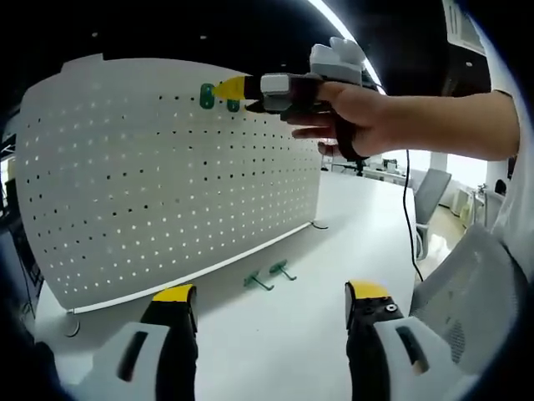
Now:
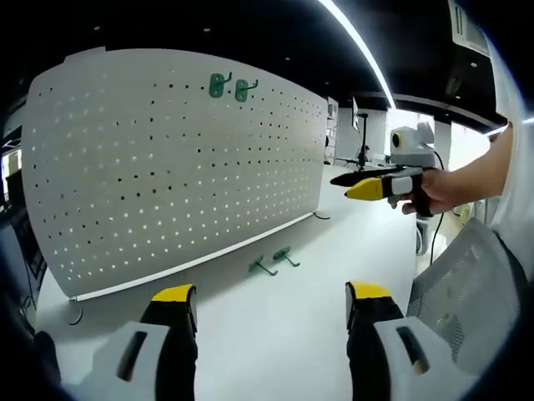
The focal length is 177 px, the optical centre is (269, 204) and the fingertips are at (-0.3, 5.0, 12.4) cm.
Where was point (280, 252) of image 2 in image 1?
[277, 266]
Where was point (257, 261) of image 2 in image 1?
[253, 275]
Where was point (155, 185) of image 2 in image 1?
[158, 198]
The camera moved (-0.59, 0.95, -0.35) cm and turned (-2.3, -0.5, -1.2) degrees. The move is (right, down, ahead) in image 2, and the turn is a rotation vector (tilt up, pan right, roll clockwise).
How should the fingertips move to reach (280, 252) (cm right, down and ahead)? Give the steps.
Same point in image 1: (277, 266)
Lens distortion: small
Without the rotation = (277, 266) rotated by (2.3, 0.5, 1.2) degrees = (277, 258)
Shift in y = 258 - 252 = 6 px, too small to triangulate
Estimated depth: about 34.3 cm
Right of the camera: about 2.3 cm
Down from the camera: about 9.7 cm
Offset = (right, down, depth) - fingertips = (2.3, 9.7, 34.3) - (-0.3, 5.0, 12.4) = (2.6, 4.7, 21.9) cm
Between the fingers? no
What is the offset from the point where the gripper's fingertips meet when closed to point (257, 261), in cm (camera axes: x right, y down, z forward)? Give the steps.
Same point in image 1: (253, 275)
Lens distortion: small
Without the rotation = (253, 275) rotated by (2.3, 0.5, 1.2) degrees = (253, 267)
Shift in y = 267 - 261 = 6 px, too small to triangulate
Estimated depth: about 31.5 cm
Right of the camera: about -2.2 cm
Down from the camera: about 10.5 cm
Offset = (right, down, depth) - fingertips = (-2.2, 10.5, 31.5) - (-0.3, 5.0, 12.4) = (-1.9, 5.5, 19.1) cm
Between the fingers? no
